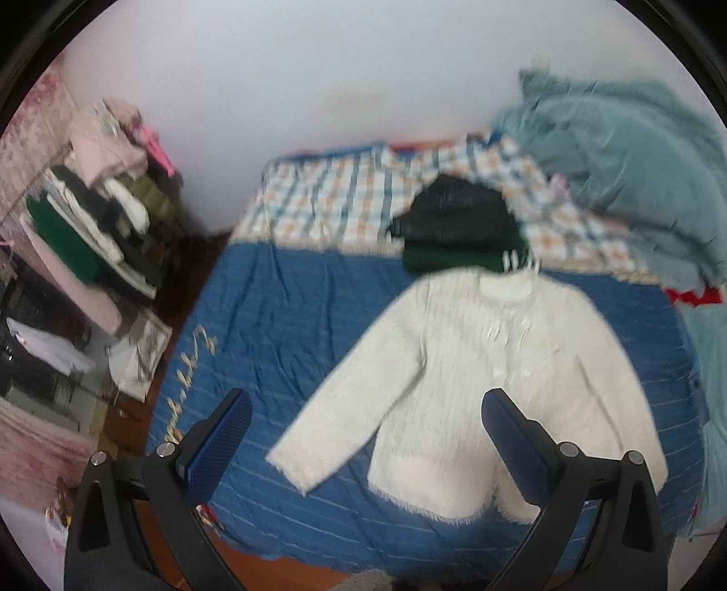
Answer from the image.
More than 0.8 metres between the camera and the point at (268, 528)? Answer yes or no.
no
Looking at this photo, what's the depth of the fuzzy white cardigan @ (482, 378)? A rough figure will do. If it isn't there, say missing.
It's roughly 0.47 metres from the lens.
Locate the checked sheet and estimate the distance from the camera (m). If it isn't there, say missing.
(336, 200), 0.87 metres
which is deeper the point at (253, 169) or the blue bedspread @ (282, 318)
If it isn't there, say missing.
The point at (253, 169) is further.
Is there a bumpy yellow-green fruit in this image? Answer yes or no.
no
